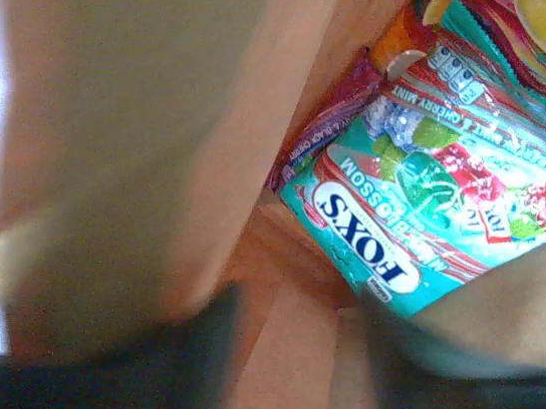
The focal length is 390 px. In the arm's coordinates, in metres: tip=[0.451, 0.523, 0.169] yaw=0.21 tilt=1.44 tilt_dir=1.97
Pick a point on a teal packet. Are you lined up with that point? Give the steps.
Teal packet: at (459, 173)
Where the gripper would land if it went straight down: (513, 341)
Gap right in the image ~ 0.020 m (as if seen from straight overhead; perspective puts the point's pixel left of the landing spot)
Gap up in the image ~ 0.084 m
Image right, in the arm's axes = (cos(yaw), sin(yaw)) = (cos(0.21), sin(0.21)) = (0.978, 0.208)
Image up, in the arm's axes = (-sin(yaw), cos(yaw)) = (-0.208, 0.978)
Move = gap right * image right + gap up * image up = 0.020 * (0.978, 0.208) + 0.084 * (-0.208, 0.978) = (0.002, 0.086) m
Goal = tip + move = (0.451, 0.523) + (0.002, 0.086) = (0.453, 0.609) m
Length of the move = sqrt(0.002**2 + 0.086**2) = 0.086 m
Lined up (within 0.02 m)? 0.086 >= 0.02, so no
